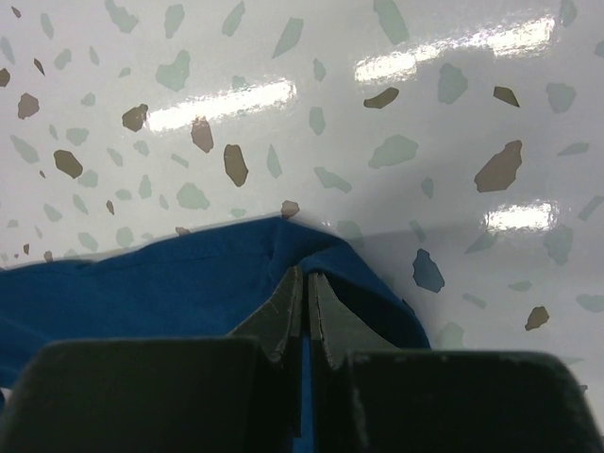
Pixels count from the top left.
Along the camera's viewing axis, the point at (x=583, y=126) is 12.9 cm out.
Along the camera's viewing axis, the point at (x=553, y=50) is 12.4 cm out.
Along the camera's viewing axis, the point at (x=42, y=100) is 20.6 cm out.
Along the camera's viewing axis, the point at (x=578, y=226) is 14.0 cm out.
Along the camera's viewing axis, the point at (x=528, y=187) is 14.1 cm out.
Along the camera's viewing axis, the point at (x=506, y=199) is 14.5 cm out.
